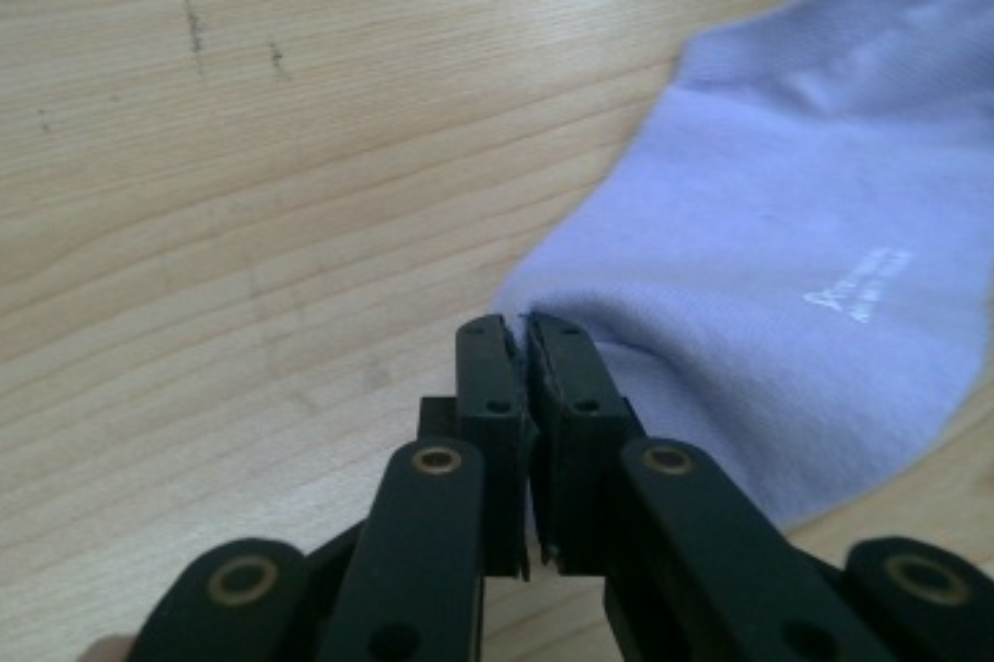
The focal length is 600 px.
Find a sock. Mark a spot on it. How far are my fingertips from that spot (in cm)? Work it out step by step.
Where the fingertips would meet: pixel (507, 371), depth ≈ 11.4 cm
Sock: pixel (771, 263), depth ≈ 13.2 cm
Ahead = object depth − fingertip depth = 13.2 − 11.4 = 1.8 cm
Right of the fingertips ≈ 6.0 cm
Down from the fingertips ≈ -2.3 cm
Total distance = √(ahead² + right² + down²) = √(1.8² + 6.0² + (-2.3)²) = 6.7 cm
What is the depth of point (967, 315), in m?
0.128
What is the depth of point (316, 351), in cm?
13.4
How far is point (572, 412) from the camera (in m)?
0.075
